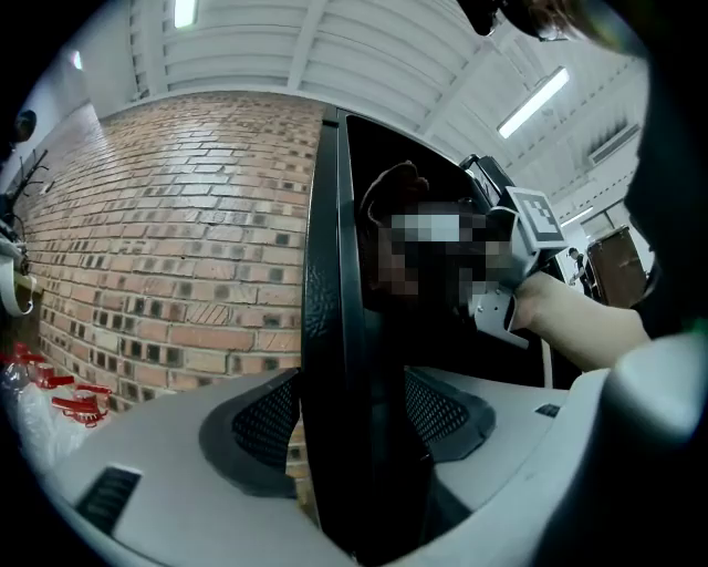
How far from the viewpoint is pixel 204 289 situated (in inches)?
13.58

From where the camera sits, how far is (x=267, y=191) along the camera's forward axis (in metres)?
0.50

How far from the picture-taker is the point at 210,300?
13.56 inches

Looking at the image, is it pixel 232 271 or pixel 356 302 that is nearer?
pixel 356 302

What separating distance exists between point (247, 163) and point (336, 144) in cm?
62.9

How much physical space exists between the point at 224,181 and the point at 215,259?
31.9cm

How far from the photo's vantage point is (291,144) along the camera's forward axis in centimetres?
62.5

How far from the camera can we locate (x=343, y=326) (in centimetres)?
10.2

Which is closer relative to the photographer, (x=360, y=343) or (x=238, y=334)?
(x=360, y=343)

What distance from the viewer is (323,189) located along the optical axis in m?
0.12

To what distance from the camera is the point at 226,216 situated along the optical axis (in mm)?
422

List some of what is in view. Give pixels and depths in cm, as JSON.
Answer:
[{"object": "fridge door", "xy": [326, 276], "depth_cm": 9.3}]

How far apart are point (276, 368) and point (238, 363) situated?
0.303 feet

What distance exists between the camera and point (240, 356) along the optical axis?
0.34m

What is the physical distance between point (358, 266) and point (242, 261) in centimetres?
43.2

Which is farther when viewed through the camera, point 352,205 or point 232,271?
point 232,271

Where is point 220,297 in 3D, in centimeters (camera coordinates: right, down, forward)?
(-34.3, 4.2, 35.7)

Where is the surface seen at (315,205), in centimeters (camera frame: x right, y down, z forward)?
(-2.8, -5.3, 10.9)
